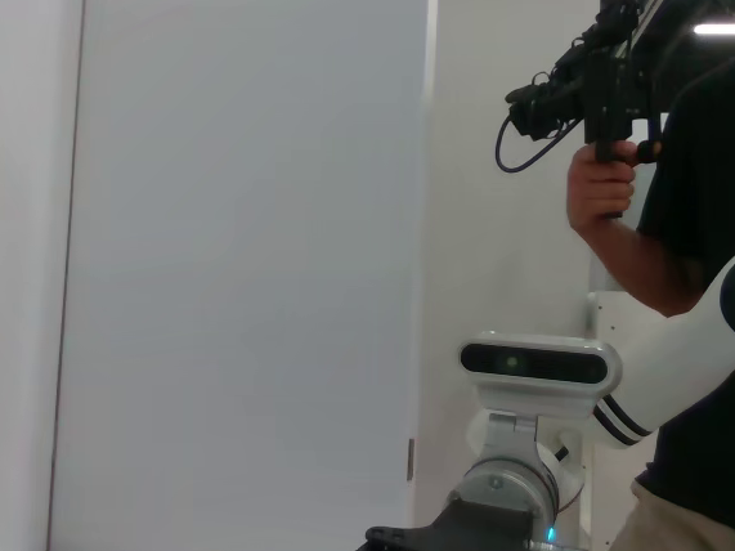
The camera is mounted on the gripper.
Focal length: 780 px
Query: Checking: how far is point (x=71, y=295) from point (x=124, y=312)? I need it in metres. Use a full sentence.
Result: From point (x=71, y=295) to point (x=124, y=312) it is 0.060 m.
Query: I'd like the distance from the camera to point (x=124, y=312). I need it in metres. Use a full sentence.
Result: Measured from the camera, point (x=124, y=312) is 0.830 m away.
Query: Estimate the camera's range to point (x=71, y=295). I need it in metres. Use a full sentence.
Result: From the lens, point (x=71, y=295) is about 0.834 m away.
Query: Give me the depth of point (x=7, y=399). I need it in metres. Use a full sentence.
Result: In camera coordinates, point (x=7, y=399) has a depth of 0.744 m.
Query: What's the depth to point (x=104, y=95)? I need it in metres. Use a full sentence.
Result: The camera is separated from point (x=104, y=95) by 0.840 m.
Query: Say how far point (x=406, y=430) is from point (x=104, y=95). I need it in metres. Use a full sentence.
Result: Taking depth into account, point (x=406, y=430) and point (x=104, y=95) are 0.476 m apart.
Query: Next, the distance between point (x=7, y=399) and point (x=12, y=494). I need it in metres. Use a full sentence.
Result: As the crow flies, point (x=7, y=399) to point (x=12, y=494) is 0.095 m.
